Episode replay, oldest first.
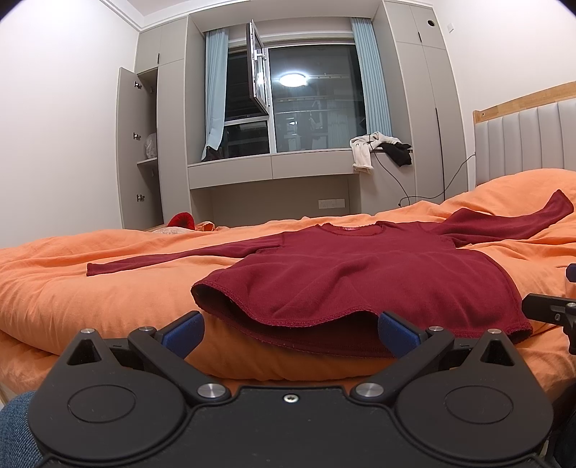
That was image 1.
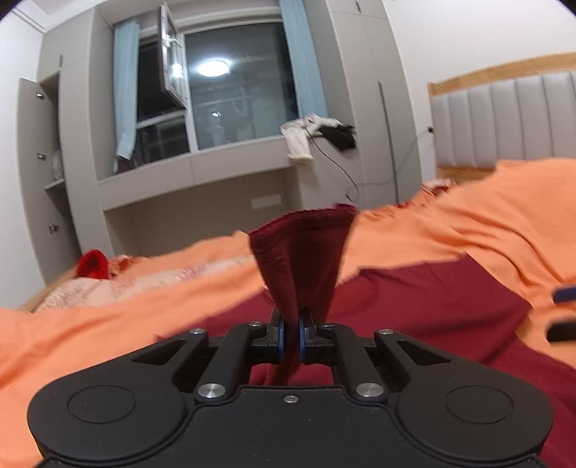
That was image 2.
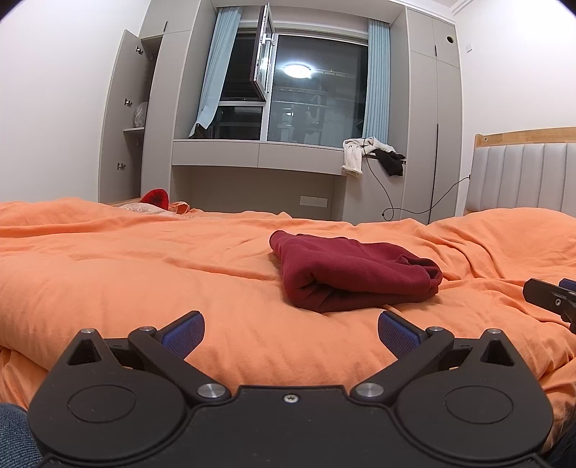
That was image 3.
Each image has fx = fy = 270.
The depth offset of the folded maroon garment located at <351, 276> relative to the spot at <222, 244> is -0.27 m.
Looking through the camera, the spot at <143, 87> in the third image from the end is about 1.95 m away.
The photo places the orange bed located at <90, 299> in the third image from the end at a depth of 0.27 m.
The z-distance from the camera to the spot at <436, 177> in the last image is 1.92 m.
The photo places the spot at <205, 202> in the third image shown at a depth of 2.40 m.
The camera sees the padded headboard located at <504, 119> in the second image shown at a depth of 0.83 m.
